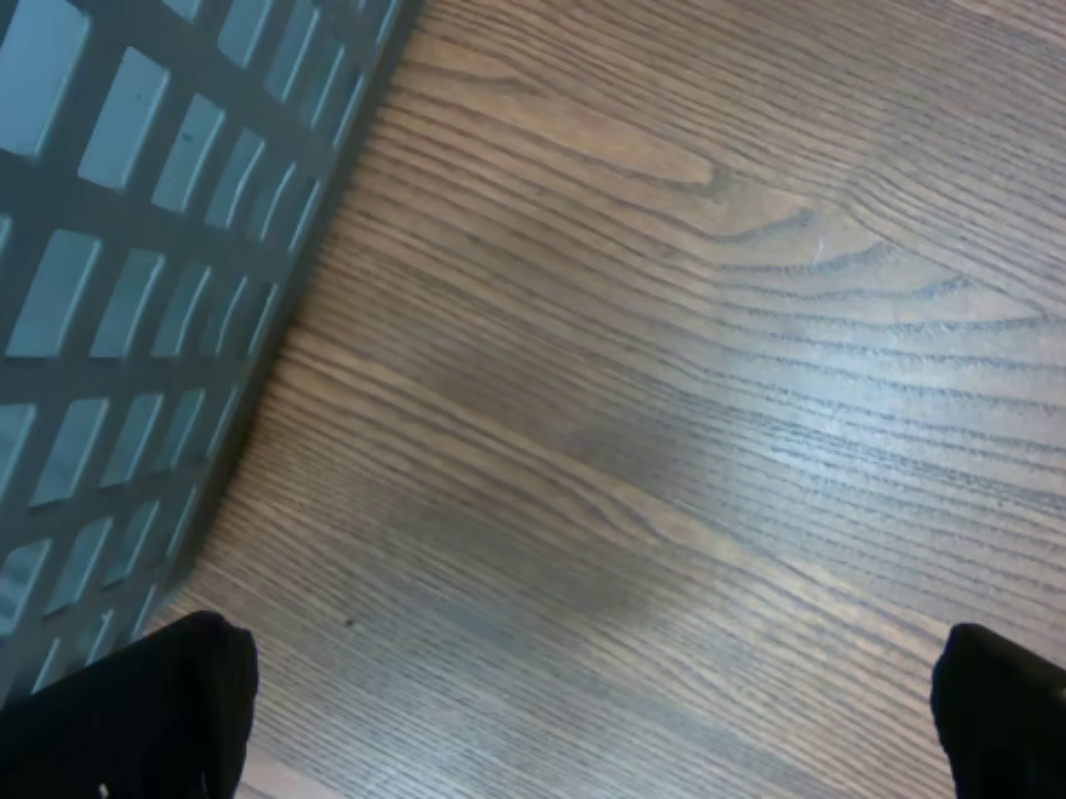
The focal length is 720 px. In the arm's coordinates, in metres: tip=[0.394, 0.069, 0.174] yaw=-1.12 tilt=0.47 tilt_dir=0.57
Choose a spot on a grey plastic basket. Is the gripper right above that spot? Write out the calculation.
Grey plastic basket: pixel (76, 291)
Going straight down, the gripper lands at: (610, 493)
Offset right in the picture ≈ -0.104 m
Offset up in the picture ≈ 0.055 m
Picture right, in the arm's axes = (cos(yaw), sin(yaw)) = (cos(-1.12), sin(-1.12)) = (0.436, -0.900)
Picture up, in the arm's axes = (-sin(yaw), cos(yaw)) = (0.900, 0.436)
Move = offset right * picture right + offset up * picture up = -0.104 * (0.436, -0.900) + 0.055 * (0.900, 0.436) = (0.004, 0.118) m
Target = tip + move = (0.394, 0.069) + (0.004, 0.118) = (0.398, 0.187) m
Distance to move = sqrt(0.004^2 + 0.118^2) = 0.118 m
Lined up (within 0.02 m)? 0.118 >= 0.02, so no
